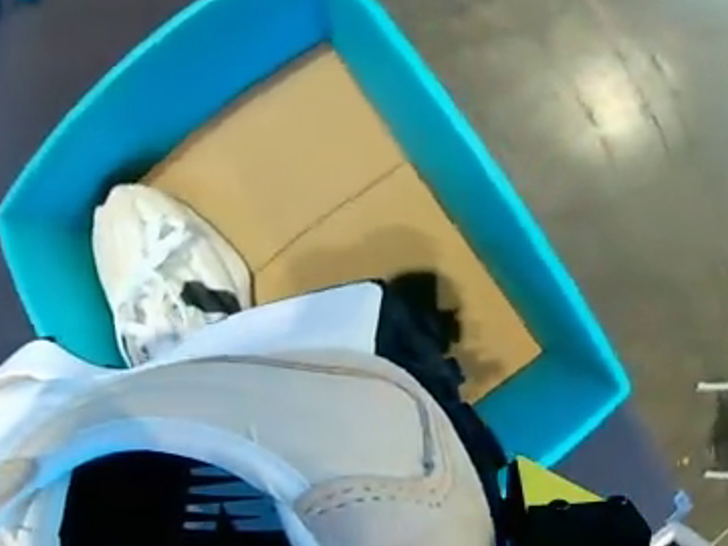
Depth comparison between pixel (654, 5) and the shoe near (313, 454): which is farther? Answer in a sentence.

Pixel (654, 5), it's more distant.

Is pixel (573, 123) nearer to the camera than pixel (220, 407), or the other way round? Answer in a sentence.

The nearer one is pixel (220, 407).

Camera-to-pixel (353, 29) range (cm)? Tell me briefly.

Around 26.6 centimeters.

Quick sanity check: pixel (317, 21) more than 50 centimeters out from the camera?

no

